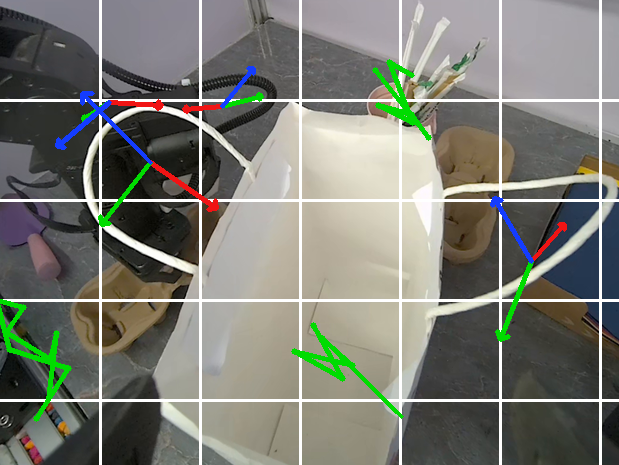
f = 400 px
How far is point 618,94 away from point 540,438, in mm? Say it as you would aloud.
six hundred eighty-eight millimetres

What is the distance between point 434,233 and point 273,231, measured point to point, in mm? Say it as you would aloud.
one hundred twenty-two millimetres

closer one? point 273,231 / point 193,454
point 273,231

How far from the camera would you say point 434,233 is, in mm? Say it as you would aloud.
two hundred thirty-six millimetres

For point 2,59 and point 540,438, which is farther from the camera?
point 2,59

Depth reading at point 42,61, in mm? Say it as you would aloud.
two hundred seventy-one millimetres

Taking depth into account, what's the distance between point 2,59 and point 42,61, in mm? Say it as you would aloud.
twenty-two millimetres

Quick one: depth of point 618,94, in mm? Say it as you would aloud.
five hundred sixty-one millimetres

